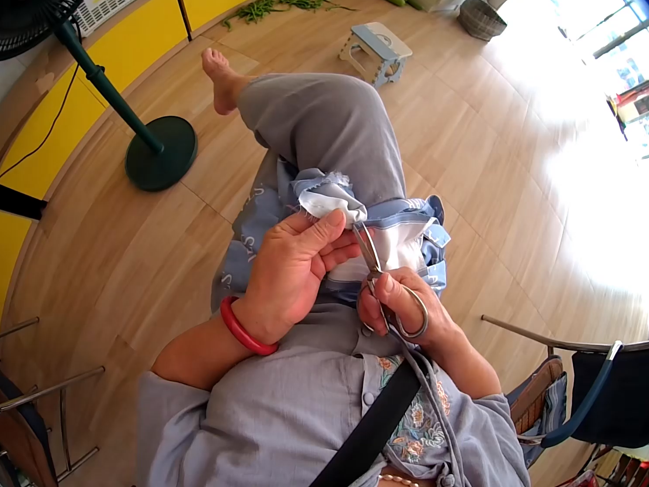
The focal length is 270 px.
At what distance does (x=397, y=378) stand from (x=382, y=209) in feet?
0.654

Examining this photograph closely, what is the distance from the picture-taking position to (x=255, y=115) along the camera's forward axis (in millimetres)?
357

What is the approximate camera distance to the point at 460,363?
0.259m

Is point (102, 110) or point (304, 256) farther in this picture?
point (102, 110)

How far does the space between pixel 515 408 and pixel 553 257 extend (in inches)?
43.71

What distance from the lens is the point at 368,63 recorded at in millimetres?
963

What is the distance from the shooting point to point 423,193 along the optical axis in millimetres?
987

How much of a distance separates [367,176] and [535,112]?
1.850m

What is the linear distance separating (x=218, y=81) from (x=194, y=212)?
0.461m

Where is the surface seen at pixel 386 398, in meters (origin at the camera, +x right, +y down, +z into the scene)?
(0.057, 0.138, 0.207)

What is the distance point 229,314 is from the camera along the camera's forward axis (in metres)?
0.228

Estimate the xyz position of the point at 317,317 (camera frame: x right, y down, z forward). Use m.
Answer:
(-0.008, 0.084, 0.296)

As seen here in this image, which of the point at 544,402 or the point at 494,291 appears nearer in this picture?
the point at 544,402

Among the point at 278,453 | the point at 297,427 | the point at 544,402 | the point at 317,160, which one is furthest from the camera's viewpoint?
the point at 544,402

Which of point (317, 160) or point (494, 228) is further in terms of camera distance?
point (494, 228)

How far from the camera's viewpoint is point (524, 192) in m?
1.089

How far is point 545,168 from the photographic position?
115.6 cm

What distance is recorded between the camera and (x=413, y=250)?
328 millimetres

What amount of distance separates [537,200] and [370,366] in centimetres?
145.9

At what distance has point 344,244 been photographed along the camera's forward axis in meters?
0.263

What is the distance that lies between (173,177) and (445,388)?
950 mm

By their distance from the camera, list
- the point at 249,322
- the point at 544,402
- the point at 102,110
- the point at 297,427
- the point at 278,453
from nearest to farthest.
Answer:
the point at 278,453, the point at 297,427, the point at 249,322, the point at 544,402, the point at 102,110

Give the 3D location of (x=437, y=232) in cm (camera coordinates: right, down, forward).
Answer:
(16.6, -1.7, 37.0)
